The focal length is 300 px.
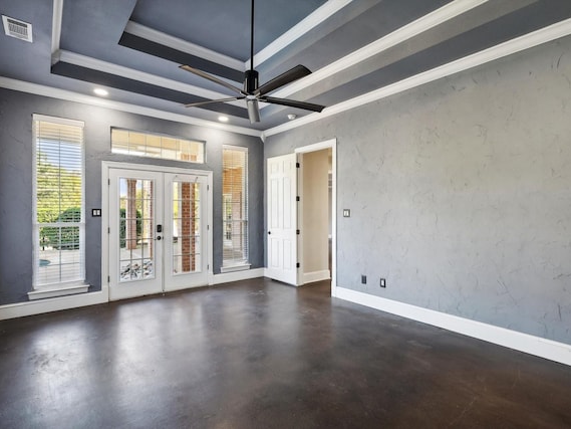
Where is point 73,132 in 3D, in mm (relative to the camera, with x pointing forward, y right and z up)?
(4253, -3069, 1191)

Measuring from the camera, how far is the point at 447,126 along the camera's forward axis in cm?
360

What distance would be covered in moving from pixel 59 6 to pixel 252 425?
3.74 m

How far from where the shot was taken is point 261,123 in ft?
18.6

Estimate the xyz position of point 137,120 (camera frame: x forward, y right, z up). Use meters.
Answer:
(4.80, -2.39, 1.53)

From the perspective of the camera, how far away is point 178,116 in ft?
16.9

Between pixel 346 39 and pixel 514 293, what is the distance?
122 inches

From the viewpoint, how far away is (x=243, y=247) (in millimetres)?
6111

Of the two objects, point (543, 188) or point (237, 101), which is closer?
point (543, 188)

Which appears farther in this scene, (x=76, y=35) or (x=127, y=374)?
(x=76, y=35)

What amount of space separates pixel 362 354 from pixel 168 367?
5.96 feet

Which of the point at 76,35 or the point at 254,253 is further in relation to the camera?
the point at 254,253

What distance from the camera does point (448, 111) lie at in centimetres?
359

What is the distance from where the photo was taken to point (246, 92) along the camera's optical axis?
9.25 feet

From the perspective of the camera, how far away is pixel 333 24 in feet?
10.0

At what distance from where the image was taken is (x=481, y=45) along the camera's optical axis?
10.2ft

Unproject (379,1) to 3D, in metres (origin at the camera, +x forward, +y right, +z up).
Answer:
(2.65, 0.80, 1.83)

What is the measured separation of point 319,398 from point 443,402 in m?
0.89

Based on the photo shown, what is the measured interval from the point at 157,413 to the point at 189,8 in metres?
3.64

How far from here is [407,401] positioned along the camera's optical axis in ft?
7.38

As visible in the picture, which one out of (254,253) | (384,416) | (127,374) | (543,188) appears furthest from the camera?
(254,253)

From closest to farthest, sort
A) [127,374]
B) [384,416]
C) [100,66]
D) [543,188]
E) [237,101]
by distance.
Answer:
[384,416] → [127,374] → [543,188] → [100,66] → [237,101]

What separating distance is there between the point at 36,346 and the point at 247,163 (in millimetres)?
4321
